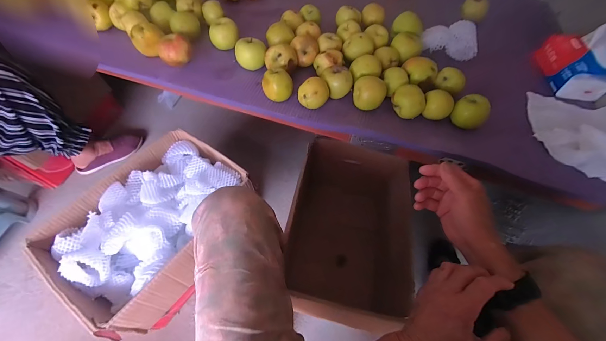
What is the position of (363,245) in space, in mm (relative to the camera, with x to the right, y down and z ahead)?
(172, 213, 742)

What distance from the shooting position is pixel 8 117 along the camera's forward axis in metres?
0.59

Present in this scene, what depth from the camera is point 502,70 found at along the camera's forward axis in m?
0.64

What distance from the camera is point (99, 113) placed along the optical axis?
0.93 m

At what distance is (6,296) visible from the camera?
68.5 cm

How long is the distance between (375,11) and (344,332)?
2.714ft

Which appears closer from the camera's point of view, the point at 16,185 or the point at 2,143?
the point at 2,143

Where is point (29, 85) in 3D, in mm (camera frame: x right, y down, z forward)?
(-646, -202, 612)

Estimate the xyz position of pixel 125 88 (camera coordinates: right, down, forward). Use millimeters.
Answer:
(-715, -327, 1042)

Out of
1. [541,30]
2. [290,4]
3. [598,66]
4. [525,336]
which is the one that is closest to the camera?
[525,336]

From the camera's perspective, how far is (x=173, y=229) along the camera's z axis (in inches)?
23.04

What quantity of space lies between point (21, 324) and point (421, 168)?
1006 mm

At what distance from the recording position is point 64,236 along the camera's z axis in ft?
1.79

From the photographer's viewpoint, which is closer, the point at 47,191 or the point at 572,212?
the point at 572,212

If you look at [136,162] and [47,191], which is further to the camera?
[47,191]

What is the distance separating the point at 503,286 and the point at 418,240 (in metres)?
0.50

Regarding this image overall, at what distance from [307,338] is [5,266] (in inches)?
34.17

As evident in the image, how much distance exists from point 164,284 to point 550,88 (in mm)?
917

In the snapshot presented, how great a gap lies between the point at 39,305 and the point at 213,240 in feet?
2.26

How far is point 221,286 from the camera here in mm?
352

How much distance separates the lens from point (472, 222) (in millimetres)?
325

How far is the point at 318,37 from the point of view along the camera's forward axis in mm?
592

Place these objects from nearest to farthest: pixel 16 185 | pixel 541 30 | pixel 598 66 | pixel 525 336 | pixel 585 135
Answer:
pixel 525 336 < pixel 585 135 < pixel 598 66 < pixel 541 30 < pixel 16 185
